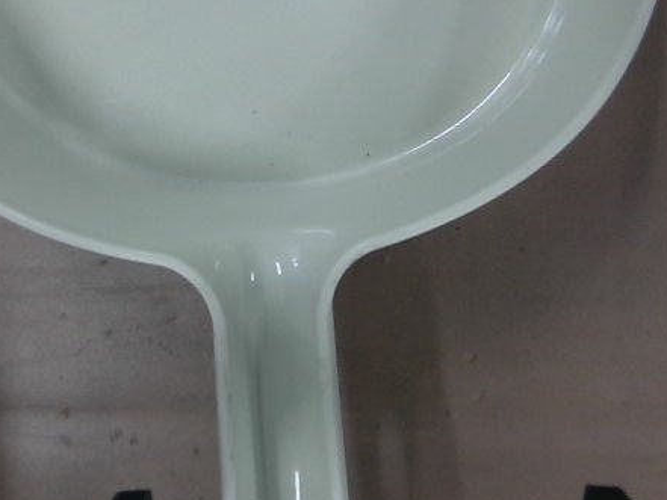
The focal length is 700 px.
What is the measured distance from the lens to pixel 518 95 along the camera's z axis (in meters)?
0.216

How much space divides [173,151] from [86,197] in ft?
0.127

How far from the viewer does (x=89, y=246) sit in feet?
0.568

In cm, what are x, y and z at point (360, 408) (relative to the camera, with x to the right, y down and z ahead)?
(0.9, 5.6, 24.7)

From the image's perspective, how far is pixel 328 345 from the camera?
0.172m

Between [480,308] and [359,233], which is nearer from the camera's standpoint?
[359,233]

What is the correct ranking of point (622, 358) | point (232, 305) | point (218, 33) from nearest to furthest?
point (232, 305), point (218, 33), point (622, 358)

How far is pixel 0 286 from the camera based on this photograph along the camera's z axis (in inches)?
9.37

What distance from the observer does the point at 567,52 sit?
0.200m

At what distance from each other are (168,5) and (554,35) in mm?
120

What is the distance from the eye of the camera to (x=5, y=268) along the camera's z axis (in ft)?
0.778

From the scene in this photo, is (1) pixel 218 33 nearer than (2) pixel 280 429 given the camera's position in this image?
No

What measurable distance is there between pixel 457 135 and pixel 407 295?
0.056m

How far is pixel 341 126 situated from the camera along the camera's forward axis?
0.230 metres

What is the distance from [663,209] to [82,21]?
201mm

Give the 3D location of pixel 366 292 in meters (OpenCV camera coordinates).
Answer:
(0.011, 0.014, 0.241)

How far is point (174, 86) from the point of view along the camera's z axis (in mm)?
228

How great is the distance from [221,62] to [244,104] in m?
0.015

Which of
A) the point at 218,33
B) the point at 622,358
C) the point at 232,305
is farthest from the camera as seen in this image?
the point at 622,358

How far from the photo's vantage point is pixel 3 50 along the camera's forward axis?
22.6 centimetres

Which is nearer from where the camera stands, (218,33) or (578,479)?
(218,33)

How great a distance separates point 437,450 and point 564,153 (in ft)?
0.366

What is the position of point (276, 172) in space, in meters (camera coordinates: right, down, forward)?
(-0.019, -0.025, 0.232)
